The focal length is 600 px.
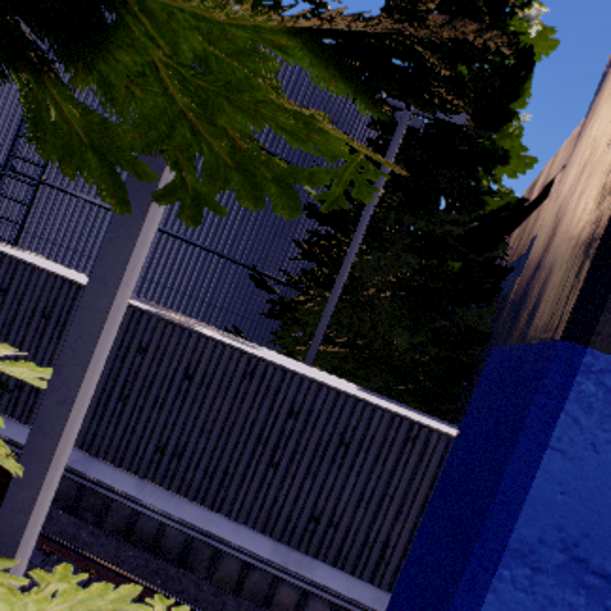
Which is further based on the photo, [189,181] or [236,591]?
[236,591]

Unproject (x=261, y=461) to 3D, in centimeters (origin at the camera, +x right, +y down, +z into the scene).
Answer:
(-66, 230, 872)

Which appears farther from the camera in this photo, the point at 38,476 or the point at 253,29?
the point at 38,476

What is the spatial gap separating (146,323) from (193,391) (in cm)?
128

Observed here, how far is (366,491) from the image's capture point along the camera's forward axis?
844 cm

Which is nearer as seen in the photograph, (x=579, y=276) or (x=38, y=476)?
(x=579, y=276)

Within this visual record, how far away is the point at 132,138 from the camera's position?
2149mm

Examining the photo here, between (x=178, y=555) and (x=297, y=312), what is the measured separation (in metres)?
8.85

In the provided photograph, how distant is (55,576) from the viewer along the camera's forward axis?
2947 mm

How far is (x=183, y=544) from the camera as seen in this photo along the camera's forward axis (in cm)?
866

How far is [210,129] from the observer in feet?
6.62

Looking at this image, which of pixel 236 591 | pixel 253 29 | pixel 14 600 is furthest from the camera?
pixel 236 591

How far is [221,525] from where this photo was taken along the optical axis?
8580mm

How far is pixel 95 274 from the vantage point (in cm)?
316

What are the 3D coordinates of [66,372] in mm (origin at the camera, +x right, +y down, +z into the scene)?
(-1257, 357, 3131)

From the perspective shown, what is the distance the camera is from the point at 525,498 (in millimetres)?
1309

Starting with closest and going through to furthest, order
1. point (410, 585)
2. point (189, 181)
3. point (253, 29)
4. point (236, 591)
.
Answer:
point (253, 29) → point (410, 585) → point (189, 181) → point (236, 591)

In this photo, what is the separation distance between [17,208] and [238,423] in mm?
10035

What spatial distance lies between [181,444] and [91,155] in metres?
7.16

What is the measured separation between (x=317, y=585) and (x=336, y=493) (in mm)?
1281

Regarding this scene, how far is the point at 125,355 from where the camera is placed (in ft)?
30.0

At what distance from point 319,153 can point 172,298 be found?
1451 cm

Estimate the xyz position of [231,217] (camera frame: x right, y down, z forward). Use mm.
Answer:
(-2051, -2340, 16517)
